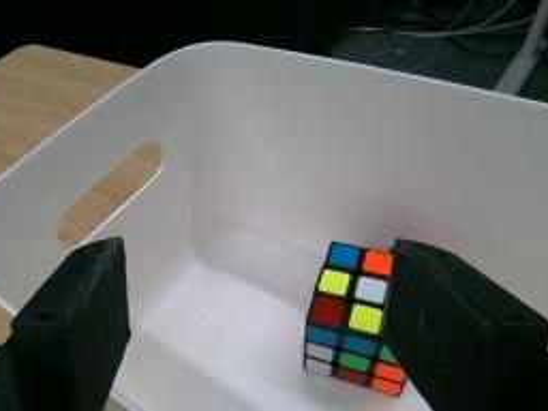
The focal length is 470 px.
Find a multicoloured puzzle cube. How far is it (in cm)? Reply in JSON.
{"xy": [347, 356], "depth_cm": 24.9}
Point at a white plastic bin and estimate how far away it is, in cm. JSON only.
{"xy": [326, 150], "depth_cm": 26.4}
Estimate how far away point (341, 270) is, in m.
0.25
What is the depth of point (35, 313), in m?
0.07
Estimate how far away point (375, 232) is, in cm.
28.0
